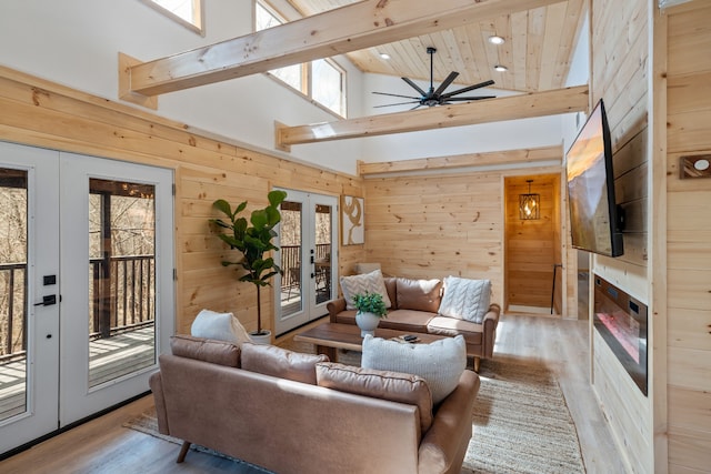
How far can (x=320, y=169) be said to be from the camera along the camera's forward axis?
5.90 metres

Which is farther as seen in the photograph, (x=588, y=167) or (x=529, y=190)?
(x=529, y=190)

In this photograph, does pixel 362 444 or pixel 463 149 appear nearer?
pixel 362 444

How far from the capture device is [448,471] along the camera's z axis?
1.66 meters

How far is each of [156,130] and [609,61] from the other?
3727 mm

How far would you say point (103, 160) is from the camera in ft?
9.45

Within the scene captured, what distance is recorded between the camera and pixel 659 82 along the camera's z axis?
66.5 inches

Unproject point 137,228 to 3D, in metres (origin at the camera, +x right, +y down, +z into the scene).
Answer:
(-1.93, -0.08, 3.16)

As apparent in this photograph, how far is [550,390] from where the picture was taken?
325cm

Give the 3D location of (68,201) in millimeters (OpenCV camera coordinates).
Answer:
(-2112, -261, 2633)

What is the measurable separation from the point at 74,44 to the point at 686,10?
3764 millimetres

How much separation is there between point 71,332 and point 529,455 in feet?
10.9

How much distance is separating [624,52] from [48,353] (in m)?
4.29

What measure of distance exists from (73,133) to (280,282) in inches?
117

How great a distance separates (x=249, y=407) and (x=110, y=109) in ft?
8.50

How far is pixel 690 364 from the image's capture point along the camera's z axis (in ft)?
5.44

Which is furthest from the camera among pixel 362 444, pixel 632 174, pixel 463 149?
pixel 463 149

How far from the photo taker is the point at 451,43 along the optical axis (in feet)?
15.1

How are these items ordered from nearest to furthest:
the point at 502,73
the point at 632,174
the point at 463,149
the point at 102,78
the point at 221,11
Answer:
the point at 632,174 < the point at 102,78 < the point at 221,11 < the point at 502,73 < the point at 463,149

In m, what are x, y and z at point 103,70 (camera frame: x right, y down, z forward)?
(-1.99, -1.32, 2.84)

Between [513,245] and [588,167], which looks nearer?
[588,167]

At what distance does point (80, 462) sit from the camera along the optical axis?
226 centimetres

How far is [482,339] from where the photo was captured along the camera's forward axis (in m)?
3.62
